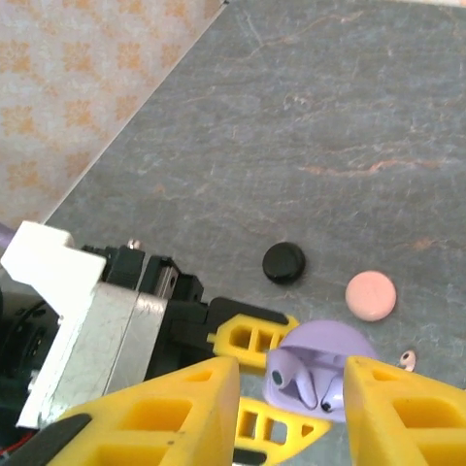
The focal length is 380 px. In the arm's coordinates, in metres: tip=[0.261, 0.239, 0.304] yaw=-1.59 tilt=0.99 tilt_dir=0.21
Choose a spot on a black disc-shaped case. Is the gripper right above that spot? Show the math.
Black disc-shaped case: at (284, 262)
Where the gripper would land: (402, 417)
Gap right in the picture: about -0.103 m
Gap up in the picture: about 0.155 m
Picture right, in the arm's axes = (cos(yaw), sin(yaw)) = (cos(-1.59), sin(-1.59)) = (-0.019, -1.000)
Picture up, in the arm's axes = (-sin(yaw), cos(yaw)) = (1.000, -0.019)
Move = gap right * picture right + gap up * picture up = -0.103 * (-0.019, -1.000) + 0.155 * (1.000, -0.019) = (0.157, 0.100) m
Target = tip + move = (0.261, 0.239) + (0.157, 0.100) = (0.418, 0.339) m
Length of the move = sqrt(0.157^2 + 0.100^2) = 0.186 m
Lined up (within 0.02 m)? 0.186 >= 0.02, so no
